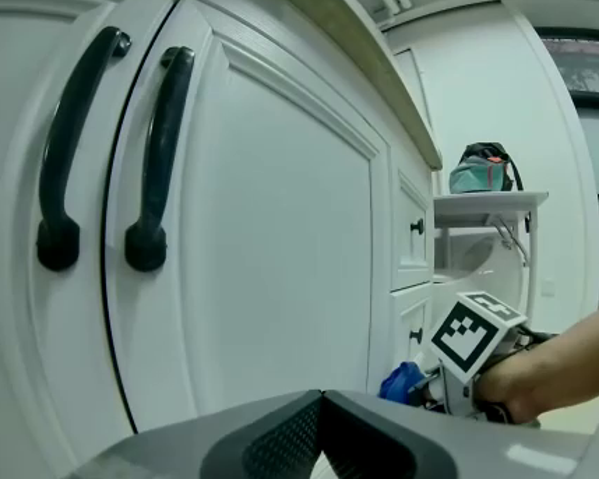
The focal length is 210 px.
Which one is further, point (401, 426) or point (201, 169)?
point (201, 169)

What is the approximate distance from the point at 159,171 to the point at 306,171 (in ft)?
0.397

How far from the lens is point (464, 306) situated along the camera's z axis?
0.166 meters

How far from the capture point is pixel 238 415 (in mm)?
65

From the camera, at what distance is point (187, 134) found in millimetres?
104

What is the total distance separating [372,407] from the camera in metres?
0.069

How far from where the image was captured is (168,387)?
78mm

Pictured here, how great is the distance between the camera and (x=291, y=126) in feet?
0.545

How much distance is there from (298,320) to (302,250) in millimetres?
54

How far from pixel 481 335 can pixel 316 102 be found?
263 mm

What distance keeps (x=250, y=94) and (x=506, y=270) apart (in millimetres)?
1034

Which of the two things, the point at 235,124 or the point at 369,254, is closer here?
the point at 235,124

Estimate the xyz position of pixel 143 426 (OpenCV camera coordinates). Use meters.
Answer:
(-0.079, 0.085, 0.063)

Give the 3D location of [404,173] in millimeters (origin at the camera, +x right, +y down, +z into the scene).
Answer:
(180, -121, 347)

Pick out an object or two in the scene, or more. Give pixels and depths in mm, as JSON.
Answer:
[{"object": "handles", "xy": [148, 151], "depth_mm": 71}, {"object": "cloth", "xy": [402, 380], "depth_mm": 204}]

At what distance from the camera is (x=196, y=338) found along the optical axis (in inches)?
3.69

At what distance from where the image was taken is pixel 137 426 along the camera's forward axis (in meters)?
0.062

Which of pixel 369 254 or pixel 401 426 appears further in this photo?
pixel 369 254
